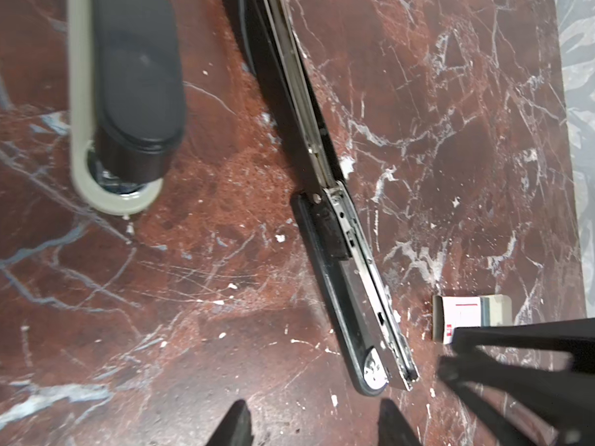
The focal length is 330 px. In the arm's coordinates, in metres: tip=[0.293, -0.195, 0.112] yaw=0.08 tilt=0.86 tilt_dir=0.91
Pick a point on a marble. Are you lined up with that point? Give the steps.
Marble: pixel (57, 338)
Spot straight below the gripper: (189, 355)
Error right in the picture ~ -0.056 m
Error up in the picture ~ 0.015 m
Picture right, in the arm's axes = (cos(yaw), sin(yaw)) = (cos(0.08), sin(0.08)) = (0.997, 0.080)
Picture up, in the arm's axes = (-sin(yaw), cos(yaw)) = (-0.080, 0.997)
Move = error right * picture right + error up * picture up = -0.056 * (0.997, 0.080) + 0.015 * (-0.080, 0.997) = (-0.057, 0.010) m
Target = tip + move = (0.293, -0.195) + (-0.057, 0.010) = (0.236, -0.185) m
Distance to move = sqrt((-0.057)**2 + 0.010**2) = 0.058 m
Lined up (within 0.02 m)? 0.058 >= 0.02, so no
